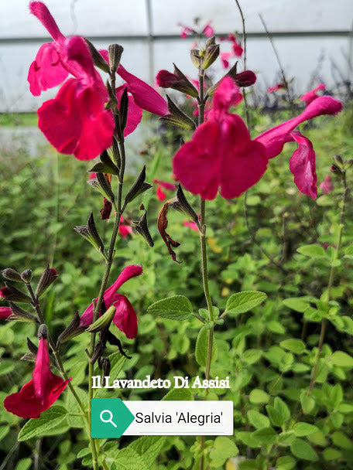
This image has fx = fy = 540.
Q: Could you tell me how far apart the blurred pink flower at (x=119, y=303) and the green stem at (x=330, y=282) really are?
1: 0.075 meters
2: 0.235 meters
3: 0.133 meters
4: 0.414 meters
A: 3
Q: will need to grip the pink salvia flower at (x=78, y=109), how wide is it
A: 0.021 meters
Q: How long is the pink salvia flower at (x=78, y=109), as best you can tell?
1: 0.050 meters
2: 0.035 meters
A: 2
Q: checking depth order, the blurred pink flower at (x=119, y=303) or the pink salvia flower at (x=78, y=109) nearer the camera?
1: the pink salvia flower
2: the blurred pink flower
A: 1
